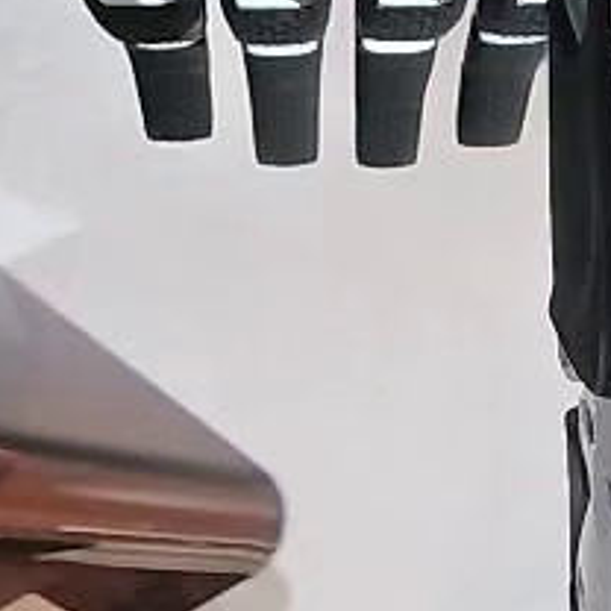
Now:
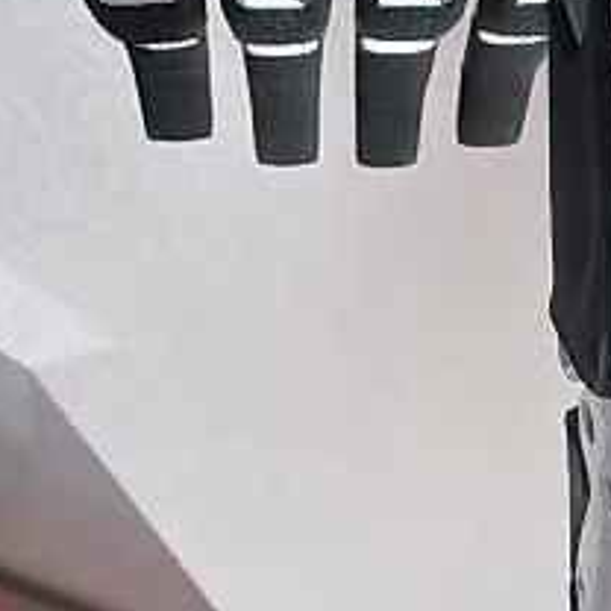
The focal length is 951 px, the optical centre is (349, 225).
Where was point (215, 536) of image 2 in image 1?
[240, 387]
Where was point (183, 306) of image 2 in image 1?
[142, 173]
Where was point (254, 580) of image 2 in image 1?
[290, 420]
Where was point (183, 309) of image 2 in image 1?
[142, 176]
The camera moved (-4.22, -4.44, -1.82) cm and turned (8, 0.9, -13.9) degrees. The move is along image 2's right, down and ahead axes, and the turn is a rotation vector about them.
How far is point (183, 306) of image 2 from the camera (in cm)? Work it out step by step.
Match in image 1: (142, 173)
Lens distortion: small
Without the rotation = (142, 173) rotated by (-8, -0.9, 13.9) degrees = (129, 255)
Disparity in x = 129 - 183 = -54 px
Pixels from centre = 129 - 349 = -220 px
Depth = (focal length · move right - pixels from centre · move ahead) / disparity = (951 · (-4.22) - (-220) · (-1.82)) / (-54) = (-4013.22 - 400.4) / (-54) = -4413.62 / (-54) = 81.7 cm
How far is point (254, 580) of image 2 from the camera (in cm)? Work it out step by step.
Match in image 1: (290, 420)
Lens distortion: small
Without the rotation = (290, 420) rotated by (-8, -0.9, 13.9) degrees = (209, 540)
Disparity in x = 209 - 254 = -45 px
Pixels from centre = 209 - 349 = -140 px
Depth = (focal length · move right - pixels from centre · move ahead) / disparity = (951 · (-4.22) - (-140) · (-1.82)) / (-45) = (-4013.22 - 254.8) / (-45) = -4268.02 / (-45) = 94.8 cm
